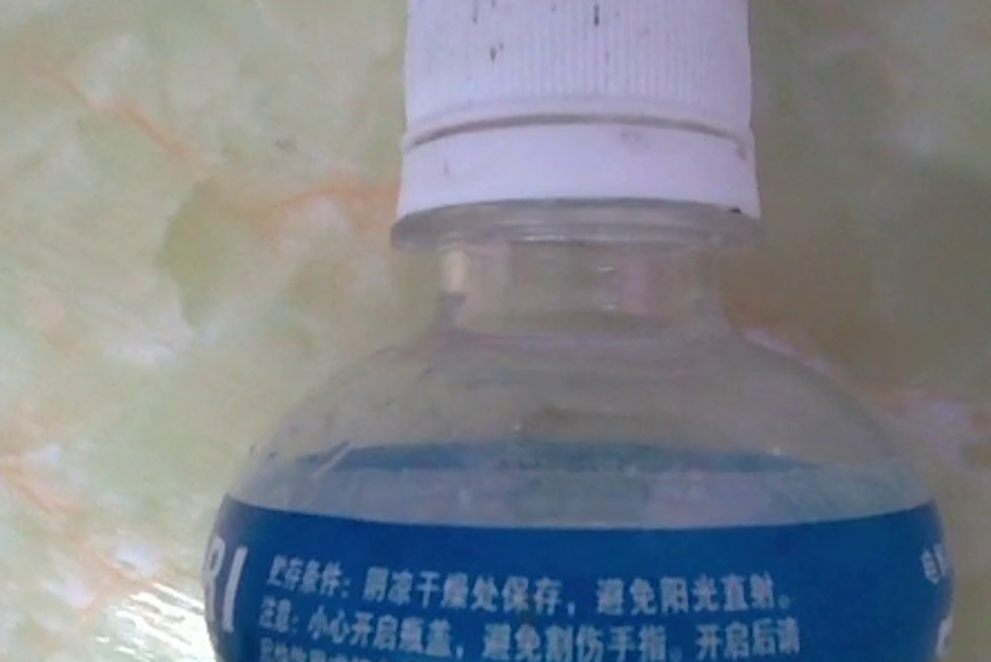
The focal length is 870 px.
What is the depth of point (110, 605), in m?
0.128
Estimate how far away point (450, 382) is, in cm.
7.6
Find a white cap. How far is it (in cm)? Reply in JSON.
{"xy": [577, 65], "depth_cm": 7.8}
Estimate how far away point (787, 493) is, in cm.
6.6
